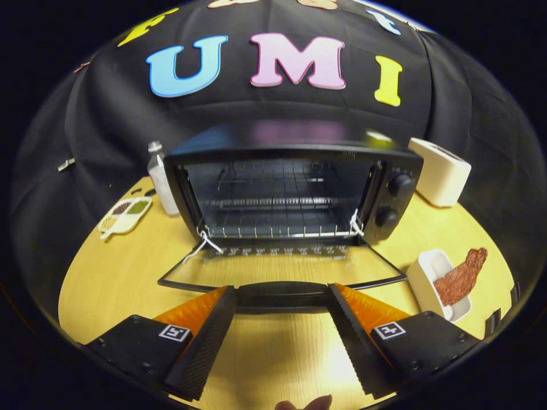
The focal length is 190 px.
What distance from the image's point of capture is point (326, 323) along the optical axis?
0.619ft

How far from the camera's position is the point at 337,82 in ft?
1.720

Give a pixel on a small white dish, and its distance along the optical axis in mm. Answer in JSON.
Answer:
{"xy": [425, 279], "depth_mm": 178}

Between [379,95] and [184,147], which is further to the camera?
[379,95]

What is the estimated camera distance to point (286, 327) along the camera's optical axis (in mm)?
189

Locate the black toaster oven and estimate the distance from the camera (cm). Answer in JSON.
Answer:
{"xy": [394, 170], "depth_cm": 19.7}

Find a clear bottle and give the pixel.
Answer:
(160,179)

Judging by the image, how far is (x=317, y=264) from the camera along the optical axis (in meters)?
0.273

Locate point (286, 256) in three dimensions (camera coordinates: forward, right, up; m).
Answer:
(0.291, 0.021, -0.095)

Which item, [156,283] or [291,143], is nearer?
[291,143]

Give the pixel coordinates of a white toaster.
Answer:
(442,170)

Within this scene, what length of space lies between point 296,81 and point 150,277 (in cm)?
75.9

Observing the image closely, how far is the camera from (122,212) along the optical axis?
39.5cm

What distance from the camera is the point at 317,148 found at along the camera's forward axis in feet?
0.615

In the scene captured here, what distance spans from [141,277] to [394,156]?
0.442 meters

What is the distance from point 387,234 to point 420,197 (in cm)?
29.7

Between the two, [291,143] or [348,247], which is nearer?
[291,143]

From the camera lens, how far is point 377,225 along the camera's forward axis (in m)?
0.249

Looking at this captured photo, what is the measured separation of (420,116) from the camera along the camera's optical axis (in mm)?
600

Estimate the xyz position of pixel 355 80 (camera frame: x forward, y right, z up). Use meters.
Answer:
(0.516, 0.310, 0.565)

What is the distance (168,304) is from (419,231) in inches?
19.57
